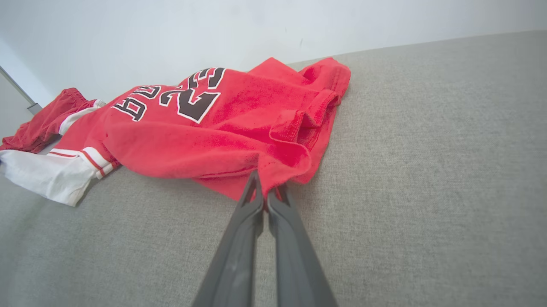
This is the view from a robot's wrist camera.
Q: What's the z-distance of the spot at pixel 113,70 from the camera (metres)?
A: The spot at pixel 113,70 lies at roughly 0.734m from the camera.
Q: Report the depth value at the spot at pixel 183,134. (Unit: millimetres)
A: The camera sees the spot at pixel 183,134 at a depth of 203mm.
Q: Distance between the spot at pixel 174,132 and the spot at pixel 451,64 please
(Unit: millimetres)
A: A string stretched from the spot at pixel 174,132 to the spot at pixel 451,64 would measure 335mm.
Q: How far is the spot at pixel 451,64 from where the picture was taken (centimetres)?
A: In this image, the depth of the spot at pixel 451,64 is roughly 25.1cm.
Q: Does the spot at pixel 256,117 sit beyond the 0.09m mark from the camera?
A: Yes.
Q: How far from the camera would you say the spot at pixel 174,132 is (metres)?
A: Relative to the camera, the spot at pixel 174,132 sits at a depth of 0.207m.
